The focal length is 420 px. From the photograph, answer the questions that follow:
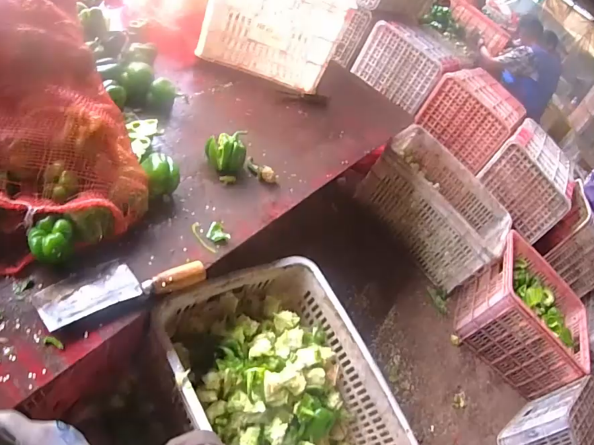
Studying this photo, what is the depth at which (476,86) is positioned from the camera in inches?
59.84

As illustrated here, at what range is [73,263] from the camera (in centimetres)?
54.8

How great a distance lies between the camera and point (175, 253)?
63.7 centimetres

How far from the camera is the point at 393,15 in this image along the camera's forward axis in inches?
62.16

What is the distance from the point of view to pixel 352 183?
1338 millimetres

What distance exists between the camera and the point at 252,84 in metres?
1.043

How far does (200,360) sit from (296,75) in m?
0.751

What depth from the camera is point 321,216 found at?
1.265m

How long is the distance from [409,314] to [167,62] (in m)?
1.004

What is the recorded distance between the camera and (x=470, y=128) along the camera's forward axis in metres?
1.530

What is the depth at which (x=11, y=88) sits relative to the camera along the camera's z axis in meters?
0.494

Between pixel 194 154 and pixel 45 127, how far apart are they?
340 mm

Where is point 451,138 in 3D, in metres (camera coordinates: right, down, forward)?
(0.635, -0.353, 1.585)

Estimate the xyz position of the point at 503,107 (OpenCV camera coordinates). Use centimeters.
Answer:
(86.3, -49.1, 151.7)

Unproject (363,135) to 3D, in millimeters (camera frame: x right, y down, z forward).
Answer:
(192, -247, 1152)

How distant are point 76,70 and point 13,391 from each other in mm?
499
